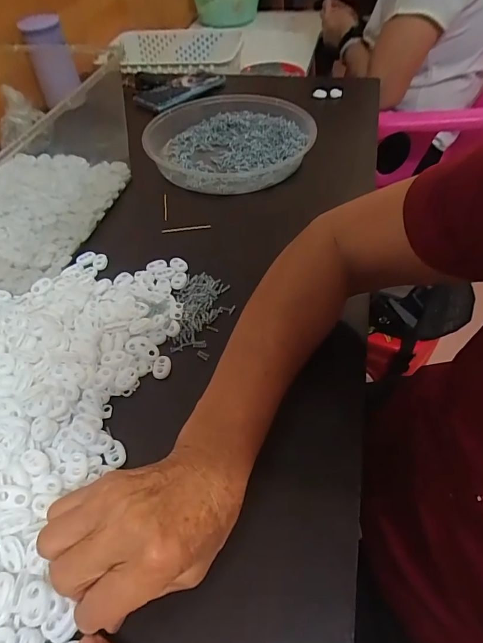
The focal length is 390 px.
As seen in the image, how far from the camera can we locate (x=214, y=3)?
1315mm

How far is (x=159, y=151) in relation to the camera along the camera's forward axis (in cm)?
57.7

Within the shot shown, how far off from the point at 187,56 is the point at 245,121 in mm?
568

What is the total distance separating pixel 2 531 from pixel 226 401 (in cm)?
16.0

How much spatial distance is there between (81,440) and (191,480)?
0.340 feet

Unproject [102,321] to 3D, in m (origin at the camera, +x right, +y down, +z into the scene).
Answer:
(-0.126, 0.001, 0.347)

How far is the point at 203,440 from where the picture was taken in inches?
9.54

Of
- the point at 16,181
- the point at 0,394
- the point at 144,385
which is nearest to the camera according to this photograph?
the point at 0,394

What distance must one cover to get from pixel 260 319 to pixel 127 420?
0.443 ft

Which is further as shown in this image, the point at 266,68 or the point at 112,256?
the point at 266,68

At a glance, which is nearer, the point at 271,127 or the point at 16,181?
the point at 16,181

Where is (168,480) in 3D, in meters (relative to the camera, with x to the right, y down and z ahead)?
(-0.043, 0.094, 0.220)

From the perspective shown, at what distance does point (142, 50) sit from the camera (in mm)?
1033

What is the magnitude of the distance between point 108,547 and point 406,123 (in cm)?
102.8

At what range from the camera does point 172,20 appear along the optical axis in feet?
4.951

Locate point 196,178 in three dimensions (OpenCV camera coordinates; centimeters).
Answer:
(-6.1, -18.2, 51.9)

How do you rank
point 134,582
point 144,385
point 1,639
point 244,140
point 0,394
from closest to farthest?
point 134,582
point 1,639
point 0,394
point 144,385
point 244,140

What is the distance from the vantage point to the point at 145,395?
12.71 inches

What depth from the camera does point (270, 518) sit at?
0.272 m

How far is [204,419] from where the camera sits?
249 millimetres

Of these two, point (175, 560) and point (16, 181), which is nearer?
point (175, 560)

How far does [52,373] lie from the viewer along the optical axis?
29.9 cm

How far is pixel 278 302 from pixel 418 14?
96.7cm
